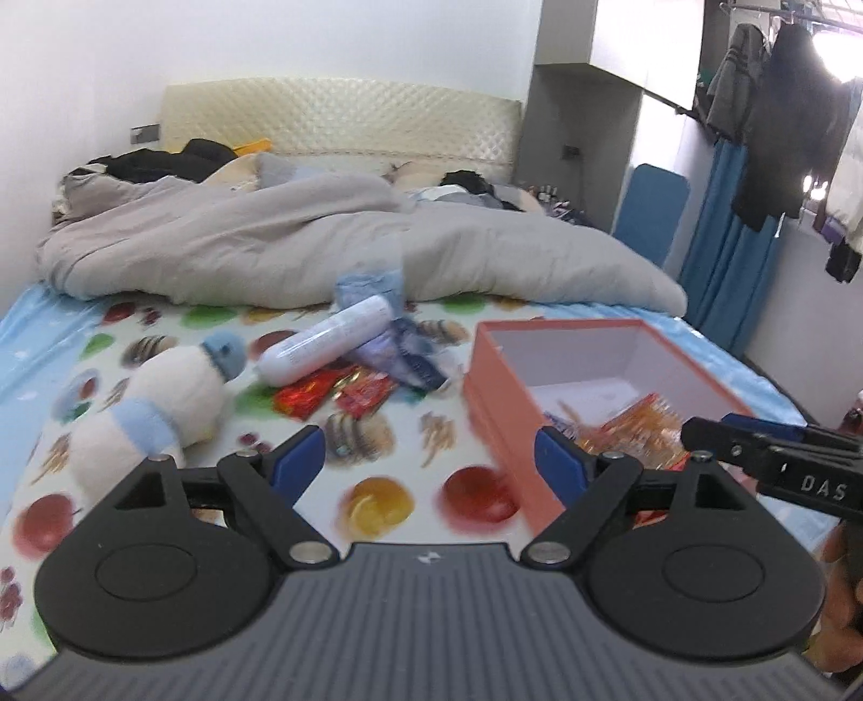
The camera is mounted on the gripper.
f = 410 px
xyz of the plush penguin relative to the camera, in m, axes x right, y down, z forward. -0.263, 0.066, 0.345
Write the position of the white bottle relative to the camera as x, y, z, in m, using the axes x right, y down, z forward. -0.157, 0.012, 0.534
